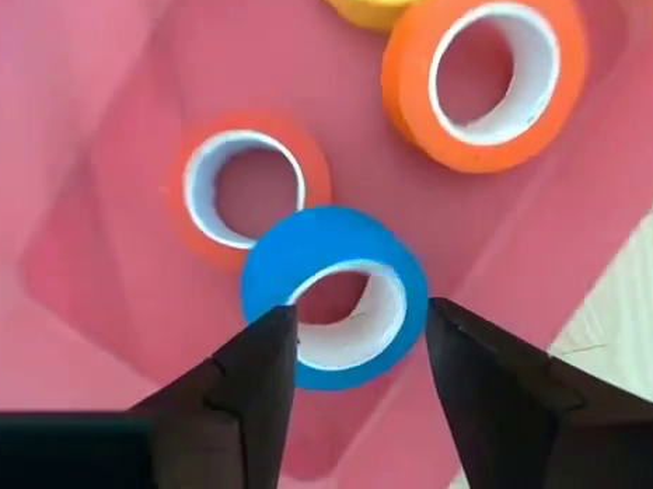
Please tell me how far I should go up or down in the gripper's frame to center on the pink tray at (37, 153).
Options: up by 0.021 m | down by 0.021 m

up by 0.021 m

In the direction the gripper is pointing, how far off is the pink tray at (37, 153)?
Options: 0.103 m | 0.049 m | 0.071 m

0.103 m

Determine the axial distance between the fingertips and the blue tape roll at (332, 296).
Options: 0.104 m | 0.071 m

0.071 m

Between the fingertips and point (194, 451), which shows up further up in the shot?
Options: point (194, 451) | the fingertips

the fingertips

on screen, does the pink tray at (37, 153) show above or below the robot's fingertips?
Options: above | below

above

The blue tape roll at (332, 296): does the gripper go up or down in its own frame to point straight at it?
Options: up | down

down

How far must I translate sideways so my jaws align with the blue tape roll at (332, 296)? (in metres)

Left by 0.004 m.

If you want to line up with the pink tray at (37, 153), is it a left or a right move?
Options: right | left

left

